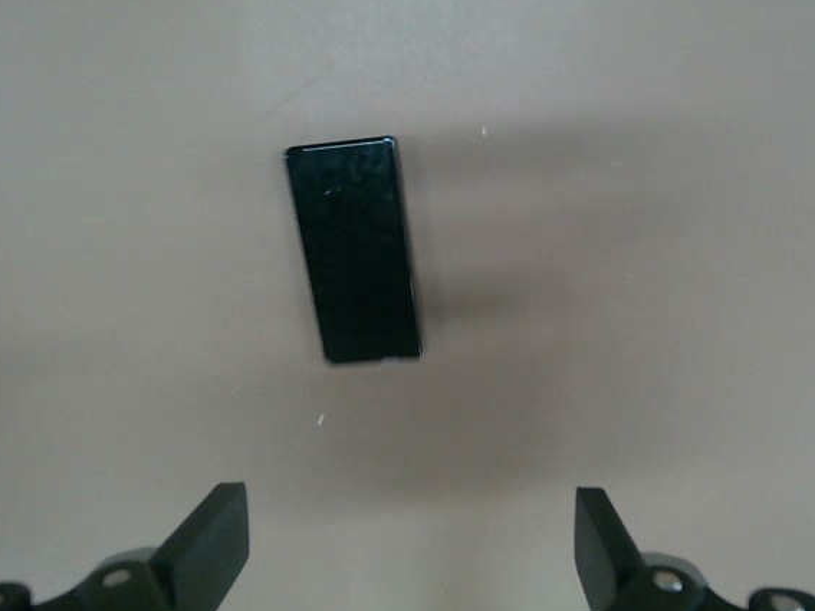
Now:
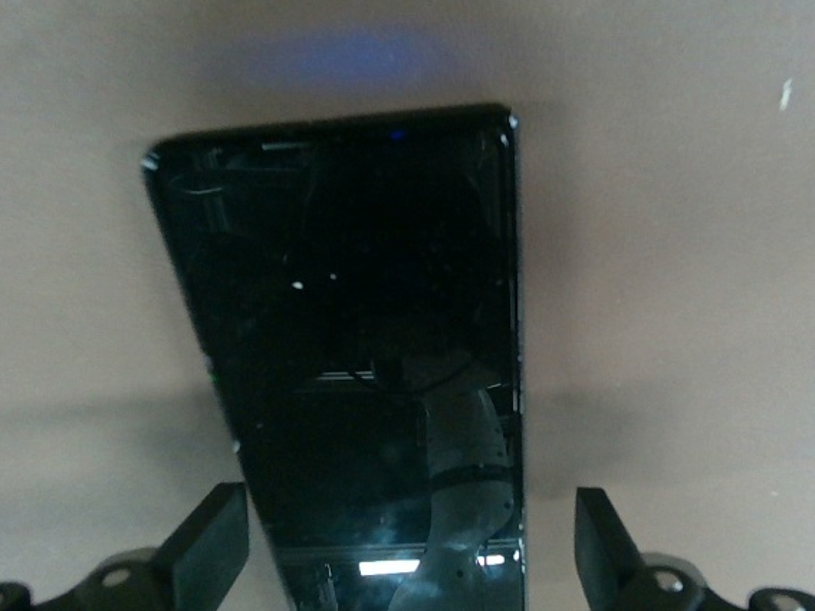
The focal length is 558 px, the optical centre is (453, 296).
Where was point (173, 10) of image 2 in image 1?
[294, 112]
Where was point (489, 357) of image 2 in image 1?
[391, 221]
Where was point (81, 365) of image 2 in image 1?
[252, 228]
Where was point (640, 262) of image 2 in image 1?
[445, 189]
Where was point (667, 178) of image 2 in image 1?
[448, 159]
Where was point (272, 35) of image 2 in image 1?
[321, 117]
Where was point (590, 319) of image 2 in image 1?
[430, 212]
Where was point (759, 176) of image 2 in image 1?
[481, 157]
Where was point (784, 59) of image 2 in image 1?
[478, 120]
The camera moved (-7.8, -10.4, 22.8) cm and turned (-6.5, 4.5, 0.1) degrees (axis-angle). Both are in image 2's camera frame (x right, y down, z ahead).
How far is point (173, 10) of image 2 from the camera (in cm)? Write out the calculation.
Same point in image 1: (294, 112)
Lens distortion: small
With the camera's turn undone = (294, 112) rotated by (6.5, -4.5, -0.1) degrees = (236, 33)
Disparity in x = 236 - 173 = 63 px
Pixels from centre = 236 - 453 = -217 px
Depth = (focal length * move right - pixels from centre * move ahead) / disparity = (558 * (-7.8) - (-217) * 22.8) / 63 = (-4352.4 - (-4947.6)) / 63 = 595.2 / 63 = 9.4 cm
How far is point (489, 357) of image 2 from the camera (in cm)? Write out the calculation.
Same point in image 1: (391, 221)
Lens distortion: small
With the camera's turn undone = (391, 221) rotated by (6.5, -4.5, -0.1) degrees = (344, 154)
Disparity in y = 154 - 357 = -203 px
Pixels from centre = 154 - 296 = -142 px
Depth = (focal length * move down - pixels from centre * move ahead) / disparity = (558 * (-10.4) - (-142) * 22.8) / (-203) = (-5803.2 - (-3237.6)) / (-203) = -2565.6 / (-203) = 12.6 cm
